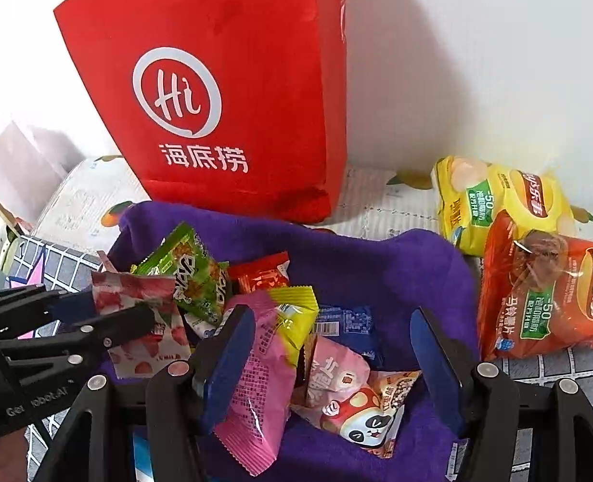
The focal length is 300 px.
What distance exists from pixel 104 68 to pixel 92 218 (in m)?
0.25

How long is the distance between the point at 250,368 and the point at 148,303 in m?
0.07

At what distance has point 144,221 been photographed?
11.49 inches

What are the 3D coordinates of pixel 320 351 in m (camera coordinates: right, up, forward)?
(0.014, -0.069, 0.176)

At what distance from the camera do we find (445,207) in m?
0.26

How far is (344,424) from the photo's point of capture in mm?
152

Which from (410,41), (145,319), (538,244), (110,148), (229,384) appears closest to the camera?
(229,384)

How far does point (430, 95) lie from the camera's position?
25.8 cm

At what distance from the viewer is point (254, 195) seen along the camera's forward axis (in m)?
0.27

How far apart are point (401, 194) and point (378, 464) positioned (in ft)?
0.88

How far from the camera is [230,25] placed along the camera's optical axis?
13.7 centimetres

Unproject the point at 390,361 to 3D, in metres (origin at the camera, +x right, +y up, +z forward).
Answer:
(0.070, -0.094, 0.207)

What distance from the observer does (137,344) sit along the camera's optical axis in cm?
16.1

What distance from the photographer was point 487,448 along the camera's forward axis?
1.65 inches

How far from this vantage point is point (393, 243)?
0.776 feet

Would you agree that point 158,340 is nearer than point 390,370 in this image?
Yes

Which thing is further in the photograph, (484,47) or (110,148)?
(110,148)

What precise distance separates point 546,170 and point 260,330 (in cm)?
38.5

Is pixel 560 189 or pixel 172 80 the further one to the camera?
pixel 560 189

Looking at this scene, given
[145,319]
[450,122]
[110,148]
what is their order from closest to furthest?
1. [145,319]
2. [450,122]
3. [110,148]

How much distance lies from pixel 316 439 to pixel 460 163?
28.1 centimetres

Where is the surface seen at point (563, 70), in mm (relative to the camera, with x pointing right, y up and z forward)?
(268, 179, 170)

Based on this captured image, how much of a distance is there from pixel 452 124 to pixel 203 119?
255 mm
